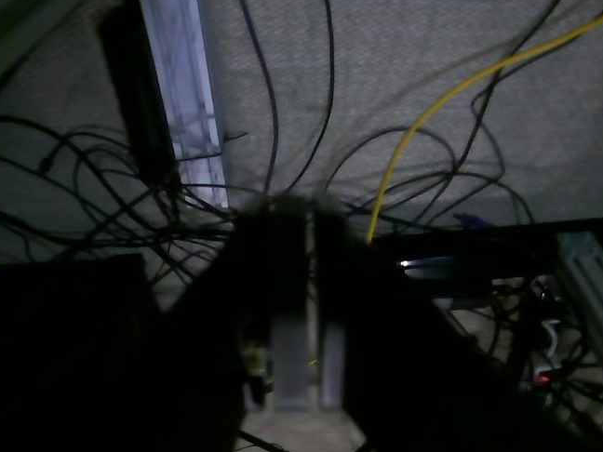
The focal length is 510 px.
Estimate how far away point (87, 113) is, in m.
0.613
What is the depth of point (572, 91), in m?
0.615
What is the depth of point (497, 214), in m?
0.740
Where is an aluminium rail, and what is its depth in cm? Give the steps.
Location: (182, 59)
Edges: (159, 87), (215, 75)
Size in pixels = sqrt((215 - 159)^2 + (87 - 75)^2) = 57 px
True size: about 6.4 cm
Depth = focal length * true size / size in pixels = 510 * 6.4 / 57 = 57.3 cm
